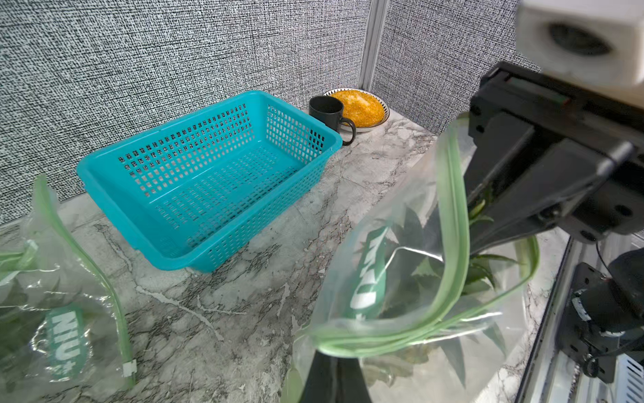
[request] Let me know the depth of the spot at pixel 514,77.
[reply] 0.121 m
[request] Let me know the depth of the spot at pixel 204,63.
[reply] 0.517 m
[request] Let me know the depth of the teal basket at 208,179.
[reply] 0.487 m
[request] Let me know the depth of the spot at pixel 234,289.
[reply] 0.355 m
[request] Let me know the depth of the spot at pixel 258,177.
[reply] 0.502 m
[request] Let me know the depth of the spot at pixel 293,158.
[reply] 0.537 m
[request] Depth estimate for the spot at pixel 332,337, please.
[reply] 0.081 m
[request] Find the distance between the spot at pixel 288,58 and the camera.
[reply] 0.624 m
